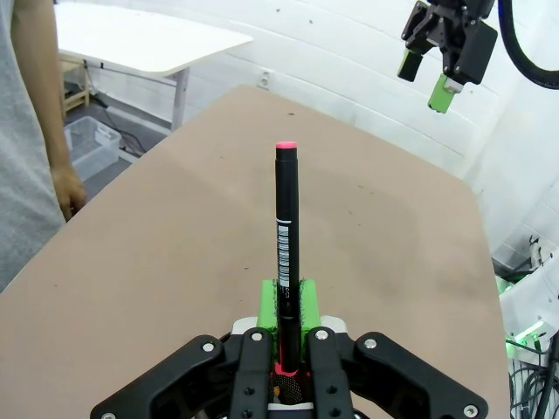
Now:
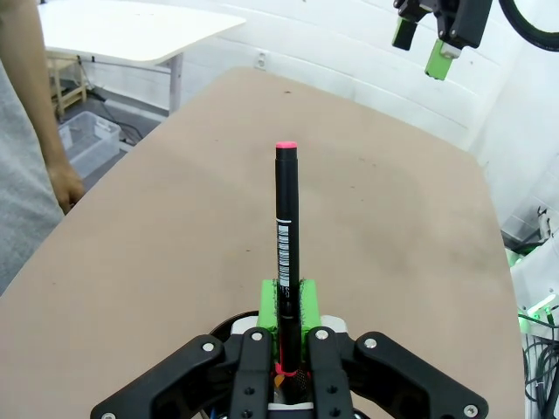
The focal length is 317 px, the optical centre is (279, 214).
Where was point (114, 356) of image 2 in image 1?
[112, 360]
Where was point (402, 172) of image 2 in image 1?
[398, 198]
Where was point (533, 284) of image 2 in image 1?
[521, 311]
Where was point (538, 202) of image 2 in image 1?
[530, 231]
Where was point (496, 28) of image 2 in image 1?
[498, 58]
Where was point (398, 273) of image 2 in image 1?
[390, 295]
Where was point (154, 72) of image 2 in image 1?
[158, 83]
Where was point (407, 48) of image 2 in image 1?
[411, 80]
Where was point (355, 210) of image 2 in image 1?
[351, 233]
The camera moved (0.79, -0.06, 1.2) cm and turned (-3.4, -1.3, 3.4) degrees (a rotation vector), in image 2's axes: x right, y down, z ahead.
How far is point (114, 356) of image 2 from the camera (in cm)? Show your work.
Match in image 1: (112, 360)
Lens distortion: too large to triangulate
Estimated depth ≈ 22.4 cm
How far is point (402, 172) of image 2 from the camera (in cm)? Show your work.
Match in image 1: (398, 198)
Lens distortion: too large to triangulate
Estimated depth ≈ 49.3 cm
